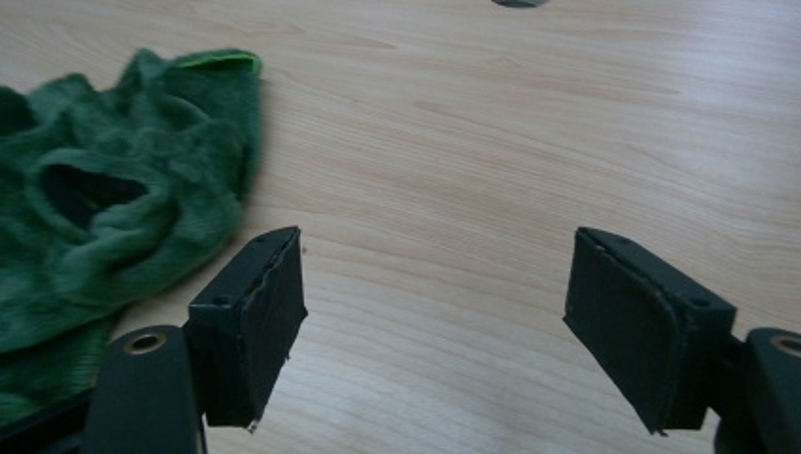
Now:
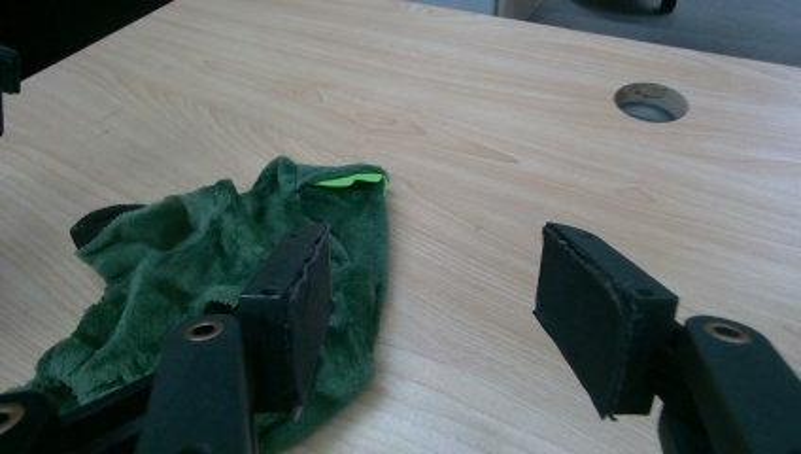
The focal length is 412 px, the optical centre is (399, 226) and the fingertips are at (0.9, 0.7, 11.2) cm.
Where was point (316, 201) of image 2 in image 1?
[180, 80]
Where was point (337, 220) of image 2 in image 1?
[201, 92]
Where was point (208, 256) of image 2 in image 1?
[56, 142]
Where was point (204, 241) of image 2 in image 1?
[52, 130]
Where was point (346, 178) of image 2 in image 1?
[212, 58]
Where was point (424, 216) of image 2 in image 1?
[301, 98]
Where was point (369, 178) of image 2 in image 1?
[236, 57]
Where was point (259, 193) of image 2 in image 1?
[122, 91]
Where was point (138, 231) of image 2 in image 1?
out of view
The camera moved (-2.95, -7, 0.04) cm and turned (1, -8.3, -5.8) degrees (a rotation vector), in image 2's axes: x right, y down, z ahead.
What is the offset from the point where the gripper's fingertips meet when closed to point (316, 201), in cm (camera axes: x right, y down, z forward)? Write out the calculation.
Match in image 1: (180, 80)
Lens distortion: small
Without the rotation = (180, 80) rotated by (-1, 8.3, 5.8) degrees = (267, 79)
Disparity in y = 79 - 201 = -122 px
Pixels from centre = 79 - 226 = -147 px
Depth = (focal length · move down - pixels from centre · move ahead) / disparity = (412 · (-7) - (-147) · 0.04) / (-122) = (-2884 - (-5.88)) / (-122) = -2878.12 / (-122) = 23.6 cm
Right of the camera = (x - centre x) · depth / focal length = (316 - 399) · 23.6 / 412 = -4.8 cm
Down from the camera = (y - centre y) · depth / focal length = (201 - 226) · 23.6 / 412 = -1.4 cm
Offset = (right, down, depth) - fingertips = (-4.8, -1.4, 23.6) - (0.9, 0.7, 11.2) = (-5.7, -2.1, 12.4) cm
Between the fingers? no
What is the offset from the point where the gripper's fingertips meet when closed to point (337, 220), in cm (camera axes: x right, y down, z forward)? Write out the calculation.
Match in image 1: (201, 92)
Lens distortion: small
Without the rotation = (201, 92) rotated by (-1, 8.3, 5.8) degrees = (284, 92)
Disparity in y = 92 - 220 = -128 px
Pixels from centre = 92 - 226 = -134 px
Depth = (focal length · move down - pixels from centre · move ahead) / disparity = (412 · (-7) - (-134) · 0.04) / (-128) = (-2884 - (-5.36)) / (-128) = -2878.64 / (-128) = 22.5 cm
Right of the camera = (x - centre x) · depth / focal length = (337 - 399) · 22.5 / 412 = -3.4 cm
Down from the camera = (y - centre y) · depth / focal length = (220 - 226) · 22.5 / 412 = -0.3 cm
Offset = (right, down, depth) - fingertips = (-3.4, -0.3, 22.5) - (0.9, 0.7, 11.2) = (-4.3, -1.0, 11.3) cm
Between the fingers? no
